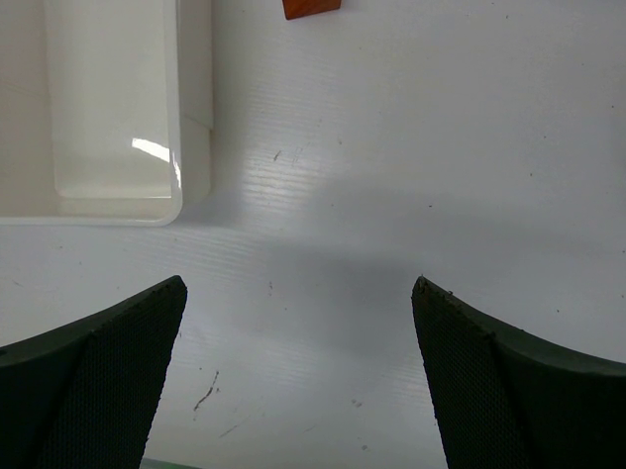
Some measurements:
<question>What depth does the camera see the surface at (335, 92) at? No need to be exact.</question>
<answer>Looks like 30 cm.</answer>
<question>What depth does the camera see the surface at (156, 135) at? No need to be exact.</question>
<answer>Looks like 30 cm.</answer>
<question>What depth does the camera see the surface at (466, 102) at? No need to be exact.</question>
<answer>Looks like 30 cm.</answer>
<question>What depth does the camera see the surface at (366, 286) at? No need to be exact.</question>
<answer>Looks like 31 cm.</answer>
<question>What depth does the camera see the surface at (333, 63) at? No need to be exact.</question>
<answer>Looks like 30 cm.</answer>
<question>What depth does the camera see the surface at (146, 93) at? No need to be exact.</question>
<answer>Looks like 30 cm.</answer>
